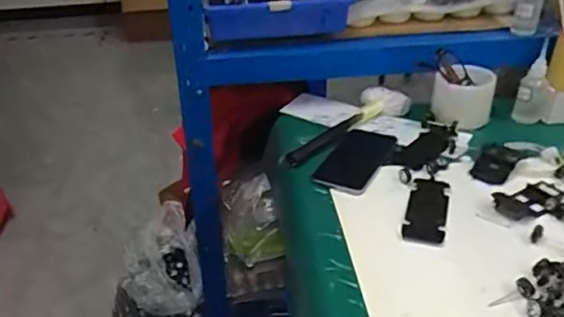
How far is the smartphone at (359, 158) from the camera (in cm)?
76.5
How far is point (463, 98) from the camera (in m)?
0.798
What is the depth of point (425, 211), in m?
0.663
